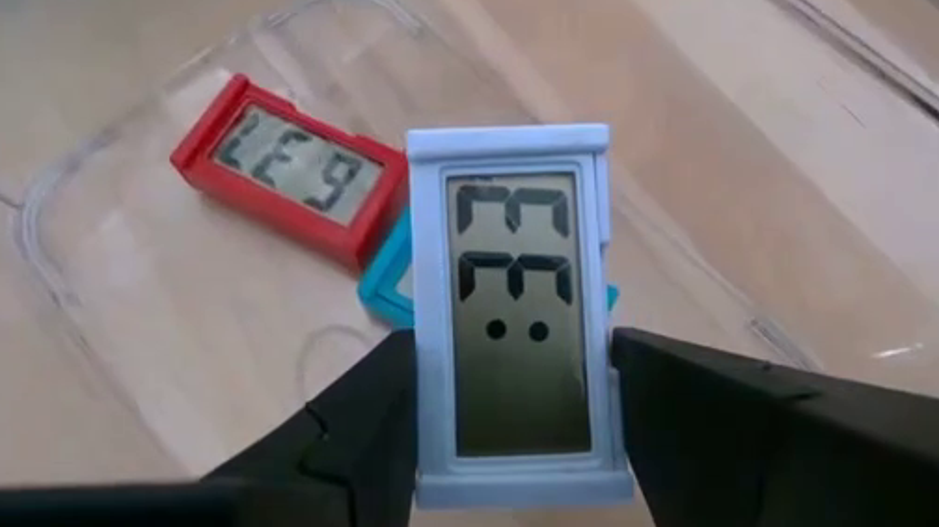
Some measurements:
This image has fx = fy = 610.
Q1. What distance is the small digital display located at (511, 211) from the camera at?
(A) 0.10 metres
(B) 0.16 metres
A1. (A)

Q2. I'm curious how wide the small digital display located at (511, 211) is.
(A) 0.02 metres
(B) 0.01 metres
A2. (A)

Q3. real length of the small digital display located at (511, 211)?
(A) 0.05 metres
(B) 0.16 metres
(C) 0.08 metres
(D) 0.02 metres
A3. (A)

